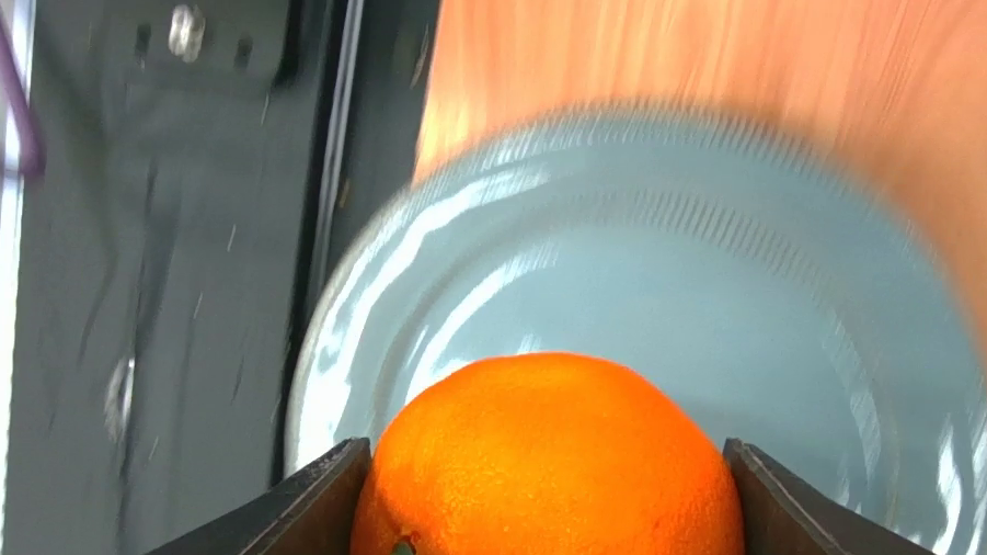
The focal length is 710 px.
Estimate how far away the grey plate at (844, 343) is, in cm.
20.8
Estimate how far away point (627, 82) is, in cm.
22.1
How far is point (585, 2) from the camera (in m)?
0.221
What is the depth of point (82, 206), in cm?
26.4
